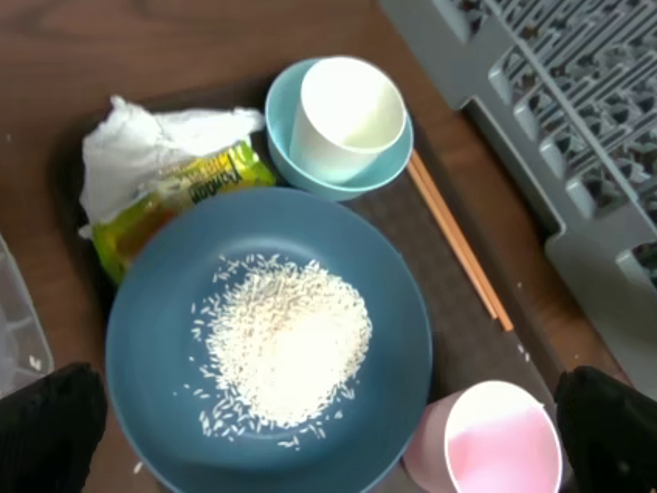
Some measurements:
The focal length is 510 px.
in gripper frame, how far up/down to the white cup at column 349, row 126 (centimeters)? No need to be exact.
Down: 3 centimeters.
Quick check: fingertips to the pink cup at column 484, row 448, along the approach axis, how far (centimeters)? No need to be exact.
16 centimeters.
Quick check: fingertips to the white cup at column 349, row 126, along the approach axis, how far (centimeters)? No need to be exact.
28 centimeters.
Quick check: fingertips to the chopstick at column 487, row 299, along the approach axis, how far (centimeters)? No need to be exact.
27 centimeters.
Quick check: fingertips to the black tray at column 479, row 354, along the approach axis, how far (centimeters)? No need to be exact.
24 centimeters.
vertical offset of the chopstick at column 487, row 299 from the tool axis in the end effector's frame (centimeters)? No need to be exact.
Down: 17 centimeters.
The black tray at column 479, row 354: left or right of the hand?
Right.
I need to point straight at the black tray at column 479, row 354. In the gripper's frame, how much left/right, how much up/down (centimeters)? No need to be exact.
Right: 12 centimeters, down: 20 centimeters.
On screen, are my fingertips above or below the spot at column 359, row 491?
Above.
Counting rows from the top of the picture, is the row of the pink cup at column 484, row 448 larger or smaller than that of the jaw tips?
Larger.
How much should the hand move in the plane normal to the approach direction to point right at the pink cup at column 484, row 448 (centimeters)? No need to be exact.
Right: 10 centimeters, down: 22 centimeters.
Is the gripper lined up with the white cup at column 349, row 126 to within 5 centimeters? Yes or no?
Yes.
